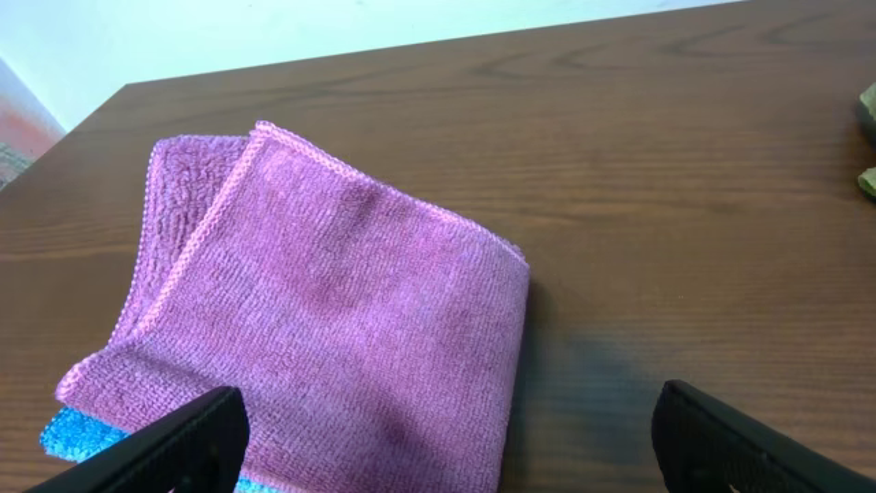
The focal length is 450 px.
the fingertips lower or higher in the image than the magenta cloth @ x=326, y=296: lower
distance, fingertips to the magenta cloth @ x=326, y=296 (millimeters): 91
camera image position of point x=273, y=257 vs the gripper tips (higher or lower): higher
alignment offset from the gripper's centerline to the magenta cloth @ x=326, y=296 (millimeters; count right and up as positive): (-44, -21)
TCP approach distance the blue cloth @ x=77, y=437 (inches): 1.9
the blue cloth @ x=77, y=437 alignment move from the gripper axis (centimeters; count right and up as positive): (-14.0, -6.8)
